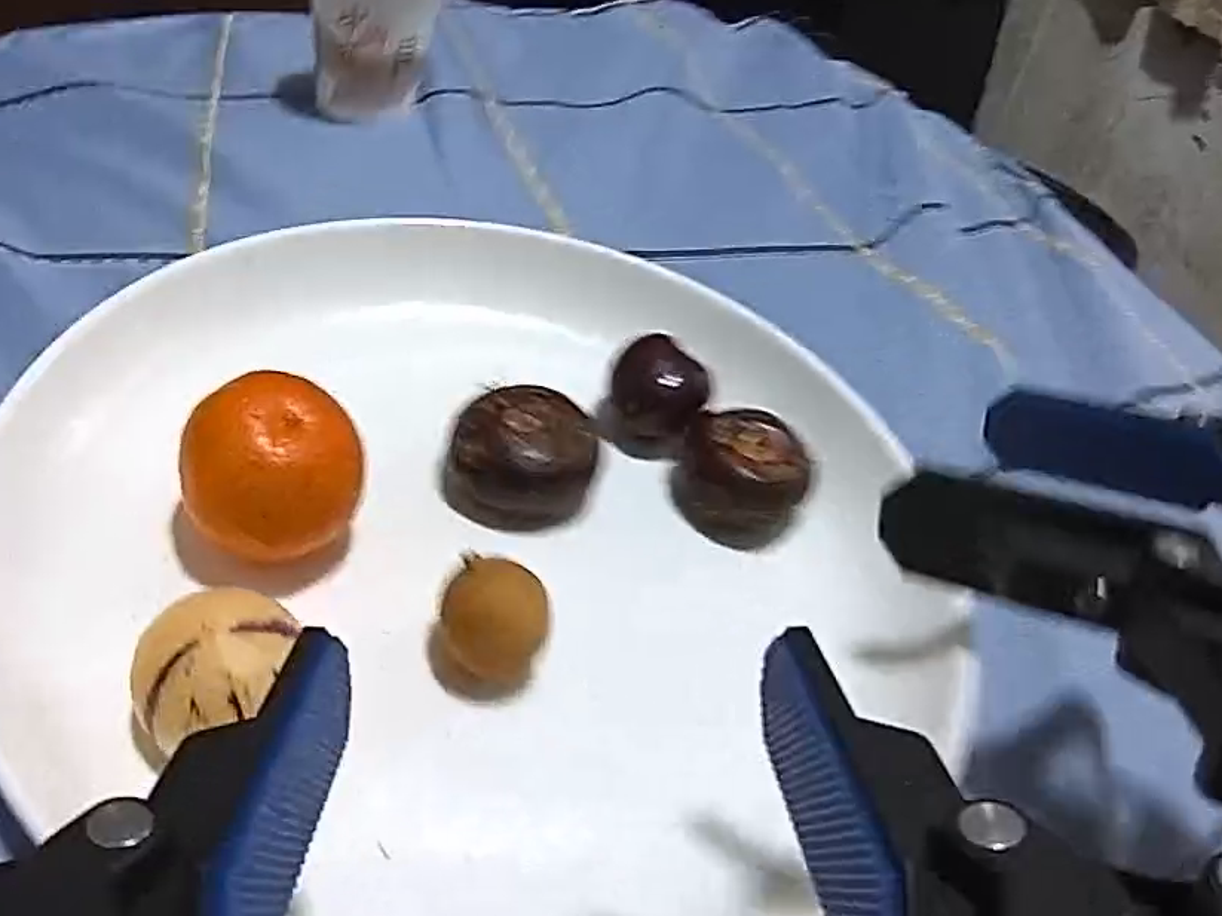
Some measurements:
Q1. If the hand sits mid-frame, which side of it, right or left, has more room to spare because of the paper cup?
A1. Right.

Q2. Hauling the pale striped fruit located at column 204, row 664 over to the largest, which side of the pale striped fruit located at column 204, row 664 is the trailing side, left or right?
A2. Left.

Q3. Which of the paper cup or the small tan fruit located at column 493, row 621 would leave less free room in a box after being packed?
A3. The paper cup.

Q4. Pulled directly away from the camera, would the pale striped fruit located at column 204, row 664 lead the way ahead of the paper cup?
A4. No.

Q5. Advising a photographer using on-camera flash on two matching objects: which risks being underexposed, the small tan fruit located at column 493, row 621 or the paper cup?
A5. The paper cup.

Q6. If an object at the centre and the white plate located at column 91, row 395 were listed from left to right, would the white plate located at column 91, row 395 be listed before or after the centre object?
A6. Before.

